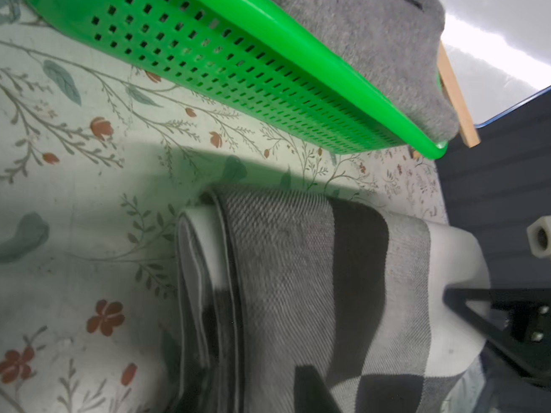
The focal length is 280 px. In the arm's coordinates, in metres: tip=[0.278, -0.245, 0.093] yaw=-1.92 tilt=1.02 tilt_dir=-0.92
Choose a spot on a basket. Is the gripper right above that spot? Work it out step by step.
Basket: at (186, 22)
Where the gripper would land: (154, 358)
Offset right in the image ≈ -0.030 m, ignoring height (the point only appears right of the landing spot because of the viewpoint)
Offset up in the image ≈ 0.136 m
Image right, in the arm's axes = (cos(yaw), sin(yaw)) = (cos(-1.92), sin(-1.92)) = (-0.342, -0.940)
Image up, in the arm's axes = (-sin(yaw), cos(yaw)) = (0.940, -0.342)
Move = offset right × image right + offset up × image up = -0.030 × (-0.342, -0.940) + 0.136 × (0.940, -0.342) = (0.138, -0.018) m
Goal = tip + move = (0.278, -0.245) + (0.138, -0.018) = (0.416, -0.263) m
Length of the move = √(0.138² + (-0.018)²) = 0.139 m
Lined up (within 0.02 m)? 0.139 ≥ 0.02, so no
